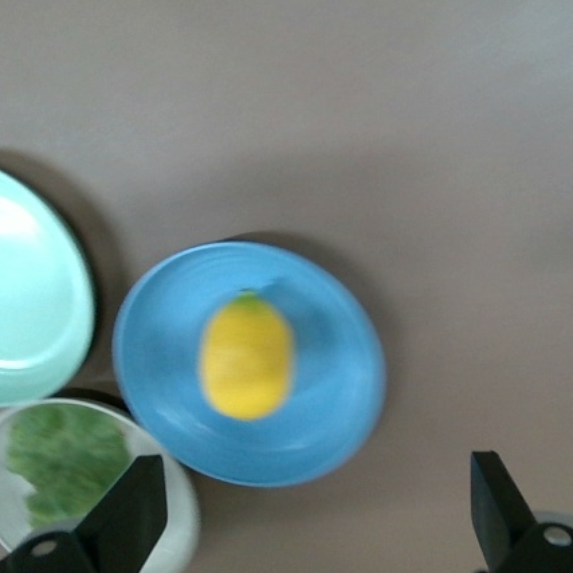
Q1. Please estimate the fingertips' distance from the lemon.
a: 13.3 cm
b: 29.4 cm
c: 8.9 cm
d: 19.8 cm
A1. d

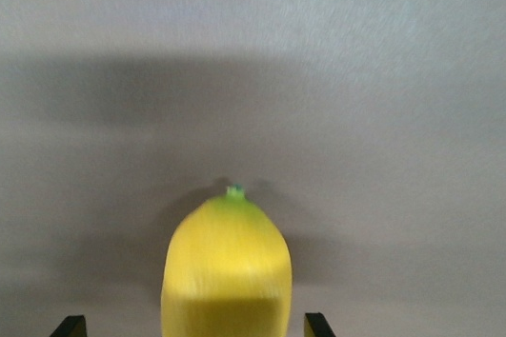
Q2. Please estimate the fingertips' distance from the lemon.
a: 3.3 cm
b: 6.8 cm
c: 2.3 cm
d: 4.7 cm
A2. a

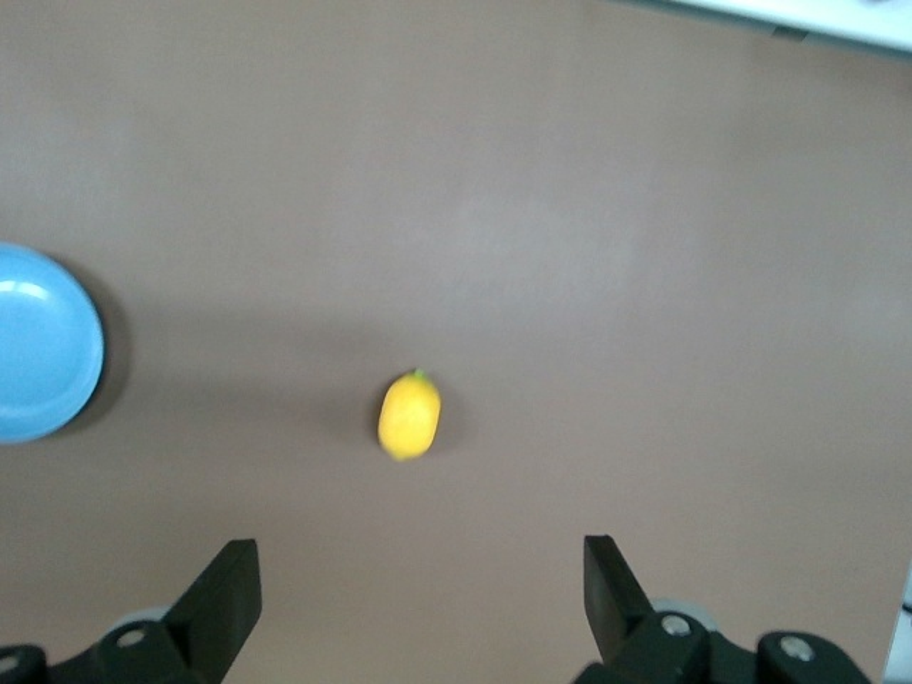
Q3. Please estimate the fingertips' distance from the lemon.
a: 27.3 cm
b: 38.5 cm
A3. b

